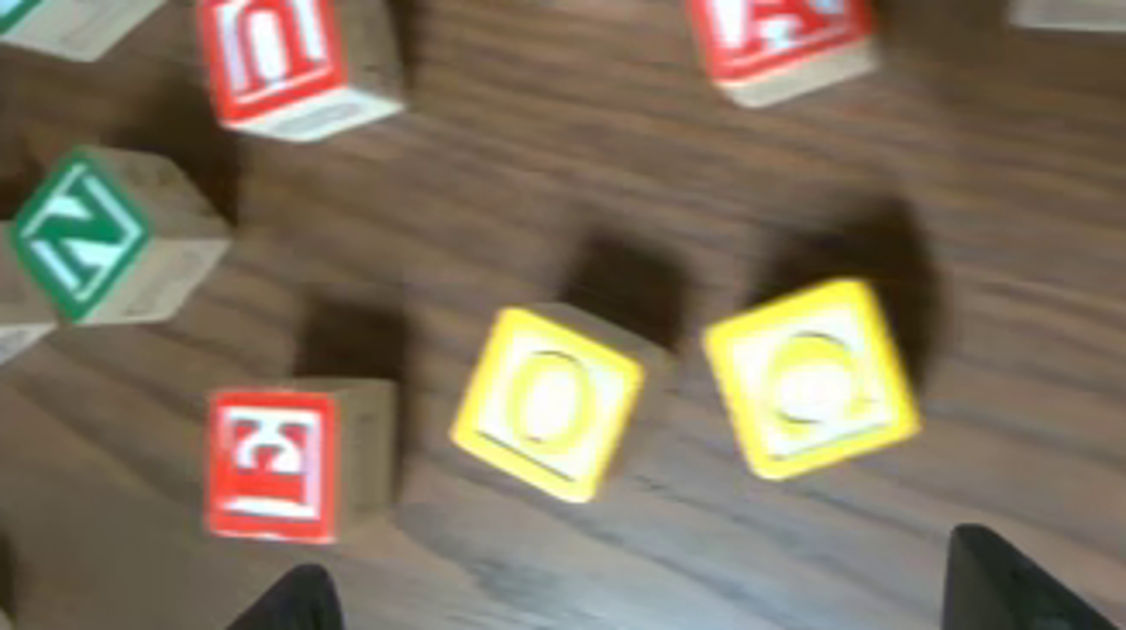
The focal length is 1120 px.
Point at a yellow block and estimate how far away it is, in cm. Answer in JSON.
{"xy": [804, 356], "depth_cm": 20.1}
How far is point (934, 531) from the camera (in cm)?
22.2
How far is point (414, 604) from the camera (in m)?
0.25
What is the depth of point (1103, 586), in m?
0.21
